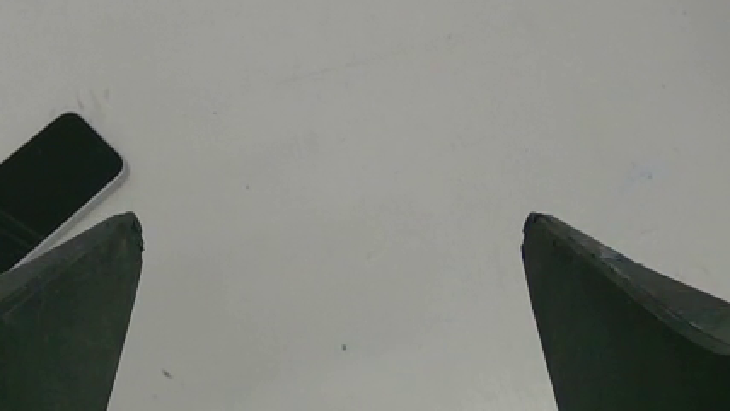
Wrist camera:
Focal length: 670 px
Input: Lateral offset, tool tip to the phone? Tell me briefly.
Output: About 20.9 centimetres left.
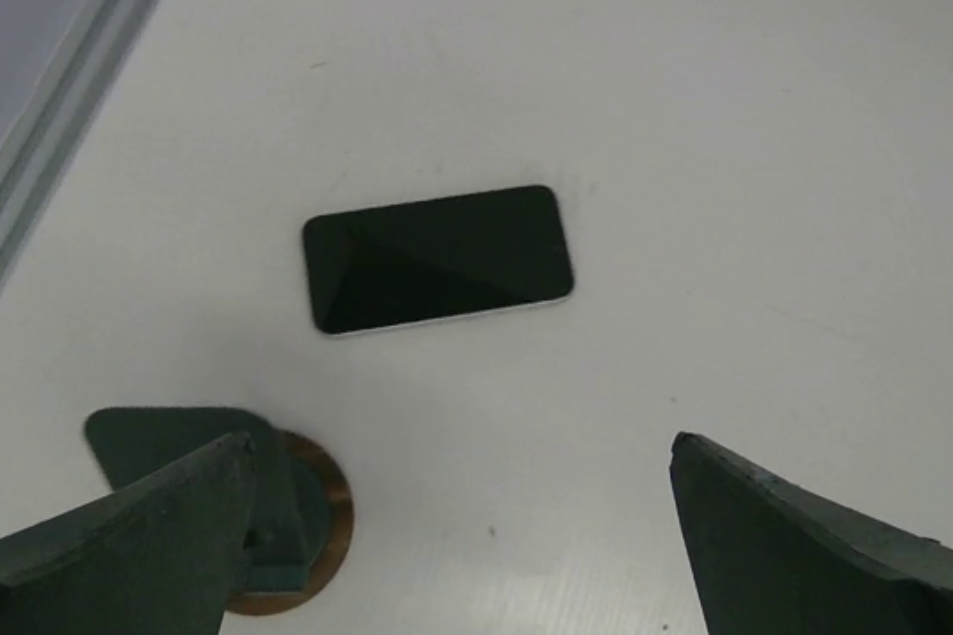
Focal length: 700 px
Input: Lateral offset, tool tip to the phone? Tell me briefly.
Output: About 1.7 centimetres left.
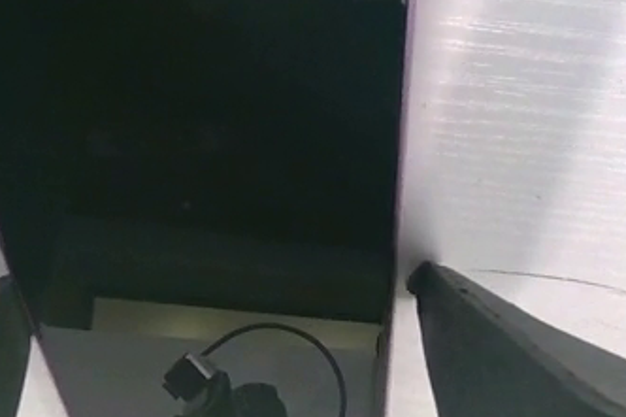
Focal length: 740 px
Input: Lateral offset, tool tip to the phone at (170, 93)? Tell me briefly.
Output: About 0.8 centimetres left.
